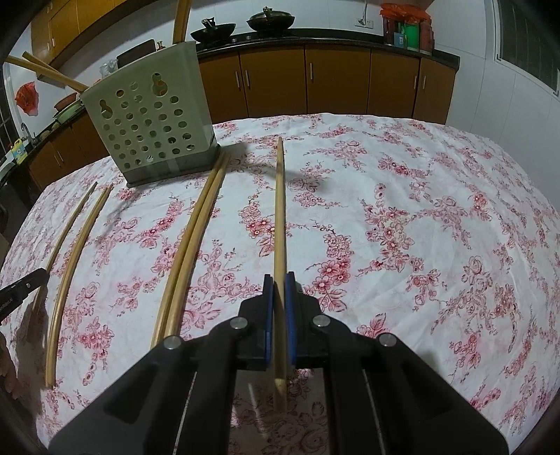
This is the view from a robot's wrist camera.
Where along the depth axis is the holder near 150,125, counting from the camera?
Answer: About 17.4 centimeters from the camera.
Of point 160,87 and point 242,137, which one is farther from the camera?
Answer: Point 242,137 sits farther back.
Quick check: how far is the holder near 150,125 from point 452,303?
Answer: They're about 30.4 centimeters apart.
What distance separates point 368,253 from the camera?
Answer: Looks like 14.1 centimeters.
